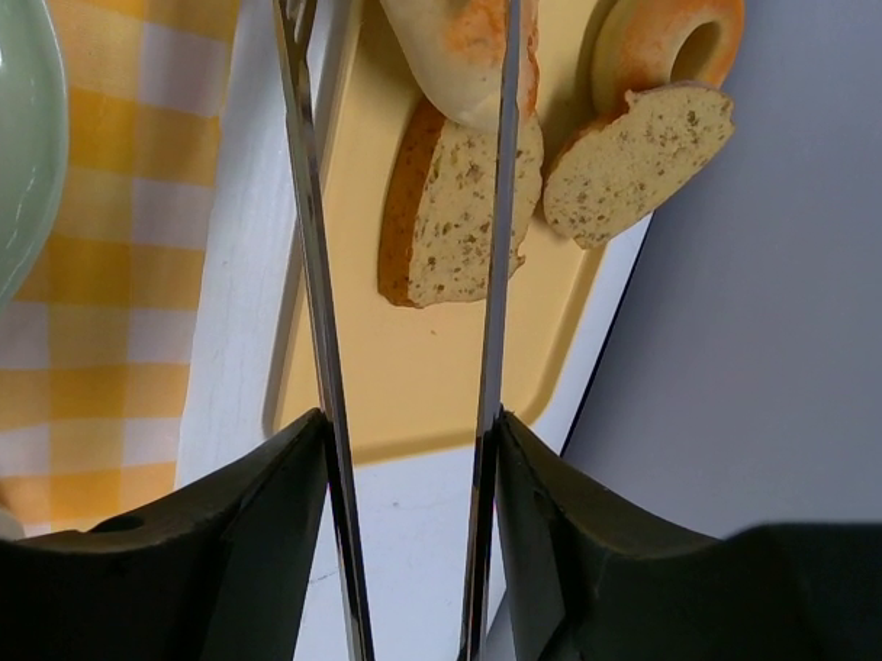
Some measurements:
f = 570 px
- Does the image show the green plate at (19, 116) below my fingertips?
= no
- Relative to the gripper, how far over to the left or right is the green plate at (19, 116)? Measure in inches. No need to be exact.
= left by 5
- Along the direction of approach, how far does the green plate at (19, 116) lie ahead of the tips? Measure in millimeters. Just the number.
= 83
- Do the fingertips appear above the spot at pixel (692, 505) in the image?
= yes
